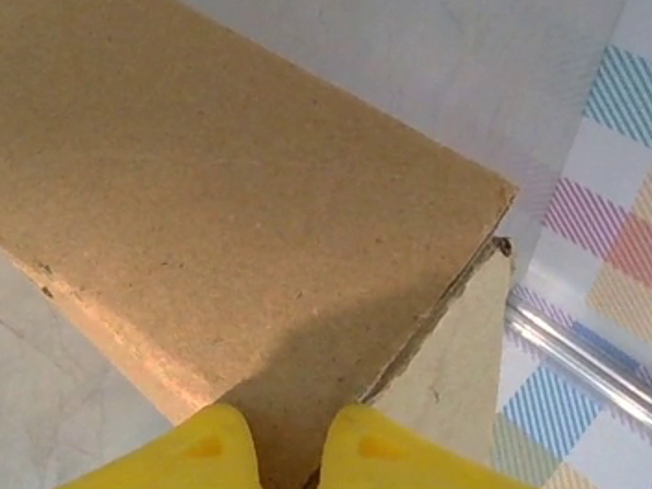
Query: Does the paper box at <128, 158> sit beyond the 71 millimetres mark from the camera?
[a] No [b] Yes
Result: [b] Yes
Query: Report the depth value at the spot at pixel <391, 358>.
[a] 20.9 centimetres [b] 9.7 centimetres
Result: [b] 9.7 centimetres
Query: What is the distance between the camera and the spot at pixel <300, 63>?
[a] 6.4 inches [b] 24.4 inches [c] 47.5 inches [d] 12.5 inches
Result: [d] 12.5 inches
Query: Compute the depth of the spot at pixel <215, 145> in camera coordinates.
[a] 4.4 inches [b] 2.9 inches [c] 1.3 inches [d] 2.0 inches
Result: [a] 4.4 inches
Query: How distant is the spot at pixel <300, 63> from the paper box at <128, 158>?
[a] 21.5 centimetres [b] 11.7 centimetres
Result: [a] 21.5 centimetres
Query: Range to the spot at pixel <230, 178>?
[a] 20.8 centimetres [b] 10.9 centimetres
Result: [b] 10.9 centimetres
